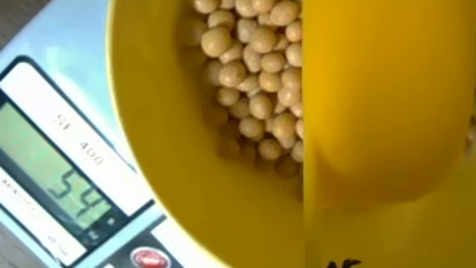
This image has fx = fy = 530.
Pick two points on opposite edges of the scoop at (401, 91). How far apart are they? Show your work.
Physical size ≈ 3.0 cm
Opposite edges: (304, 91), (473, 91)
Size in the image = 473 - 304 = 169 px
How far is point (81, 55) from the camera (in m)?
0.17
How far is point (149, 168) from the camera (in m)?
0.12
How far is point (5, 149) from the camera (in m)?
0.19
